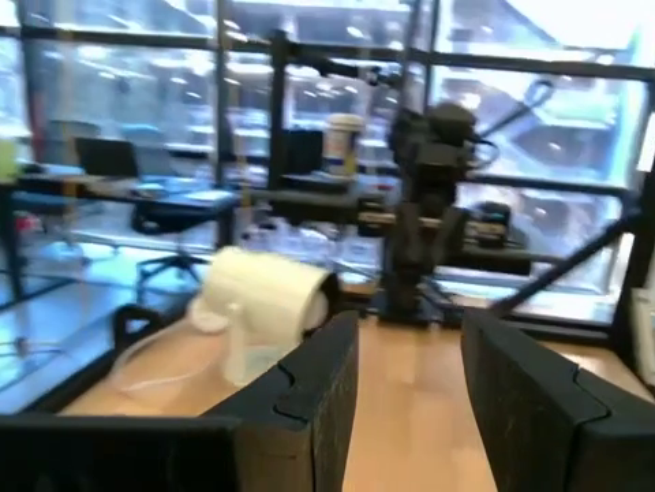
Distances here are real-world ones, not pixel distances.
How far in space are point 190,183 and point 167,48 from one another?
4.850ft

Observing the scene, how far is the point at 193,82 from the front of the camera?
3.458 m

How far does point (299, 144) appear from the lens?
1548 mm

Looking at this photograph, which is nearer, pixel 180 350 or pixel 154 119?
pixel 180 350

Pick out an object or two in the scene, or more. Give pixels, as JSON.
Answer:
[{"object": "windows", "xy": [534, 123]}]

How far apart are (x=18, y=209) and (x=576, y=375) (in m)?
3.684

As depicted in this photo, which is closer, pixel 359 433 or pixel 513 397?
pixel 513 397

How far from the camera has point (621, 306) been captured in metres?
0.702

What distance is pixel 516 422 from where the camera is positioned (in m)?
0.072

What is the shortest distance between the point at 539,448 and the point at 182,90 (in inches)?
149.48

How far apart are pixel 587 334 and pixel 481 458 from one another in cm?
40.9

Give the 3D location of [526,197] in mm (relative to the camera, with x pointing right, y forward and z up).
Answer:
(1560, 3361, 380)

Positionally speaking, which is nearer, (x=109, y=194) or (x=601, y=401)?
(x=601, y=401)

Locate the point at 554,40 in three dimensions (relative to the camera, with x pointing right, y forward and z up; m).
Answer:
(1.670, 3.124, 1.510)

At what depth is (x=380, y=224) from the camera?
0.544m

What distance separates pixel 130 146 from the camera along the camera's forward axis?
7.759ft

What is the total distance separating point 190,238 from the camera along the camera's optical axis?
3487 millimetres

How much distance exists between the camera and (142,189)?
223.1 centimetres
